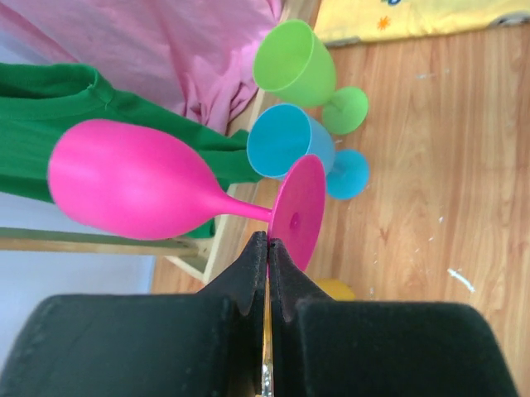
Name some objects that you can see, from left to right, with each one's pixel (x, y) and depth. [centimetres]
1. green cloth: [38, 103], 29.7 cm
2. pink cloth: [191, 59], 62.5 cm
3. green plastic goblet: [291, 64], 41.7 cm
4. yellow patterned cloth: [338, 22], 49.5 cm

